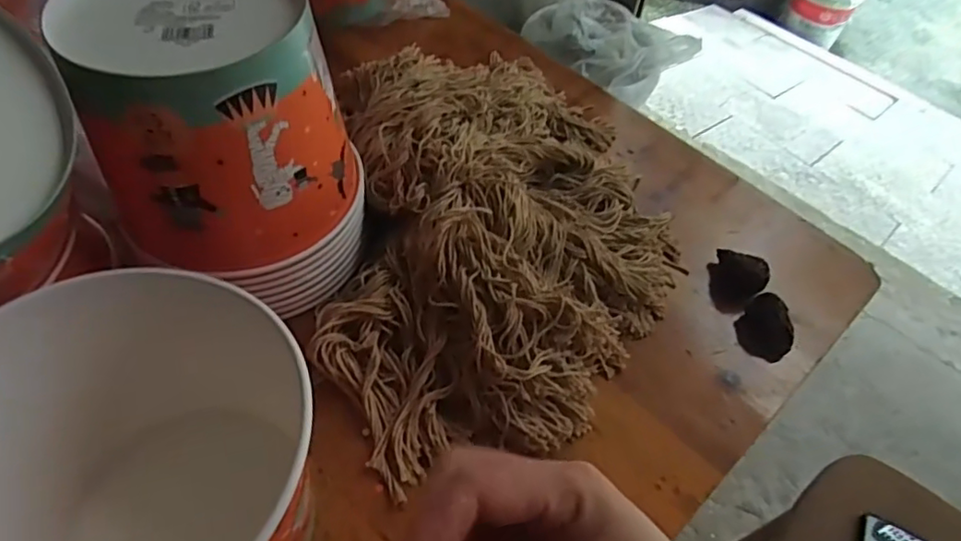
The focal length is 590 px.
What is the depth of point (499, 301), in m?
0.412
